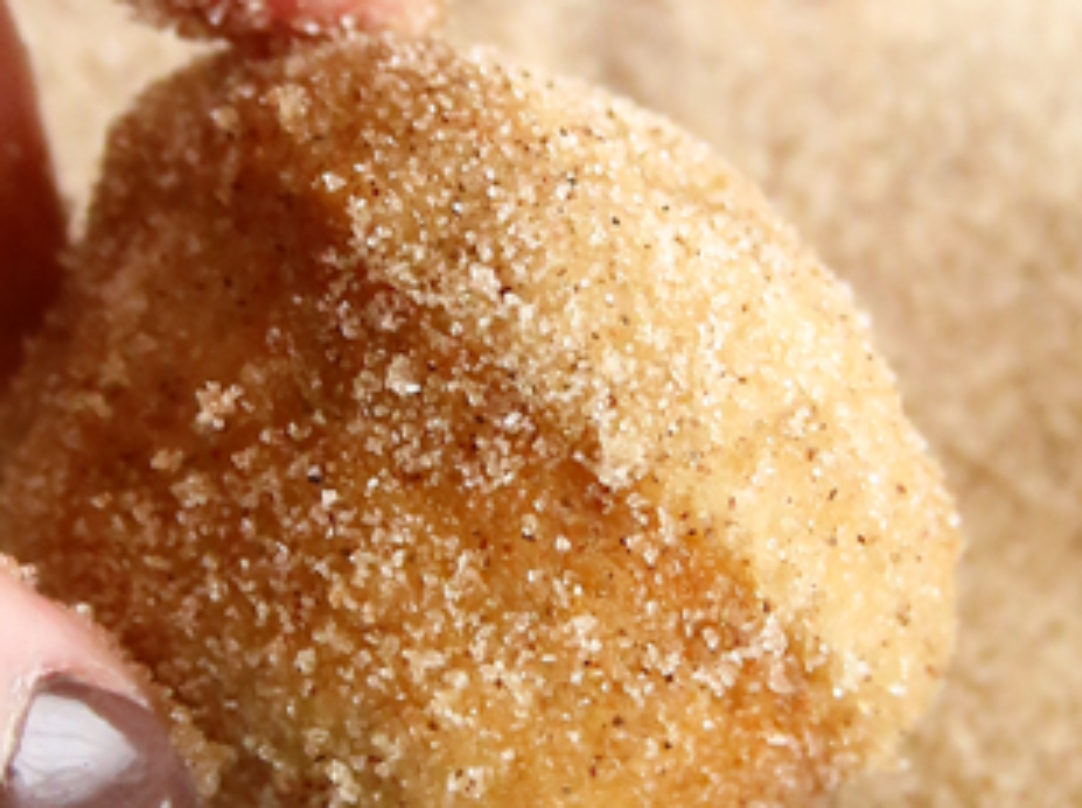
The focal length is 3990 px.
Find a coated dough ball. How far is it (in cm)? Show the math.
Position in the image: (470, 491)
Opposite edges: (106, 155), (814, 799)
Apparent size = √((814 − 106)² + (799 − 155)²) = 957 px
Real size ≈ 4.1 cm
Depth = focal length × real size ÷ apparent size = 3990 × 4.1 ÷ 957 = 17.1 cm
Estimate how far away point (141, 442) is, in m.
0.18
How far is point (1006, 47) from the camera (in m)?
0.22
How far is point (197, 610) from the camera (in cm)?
17.2
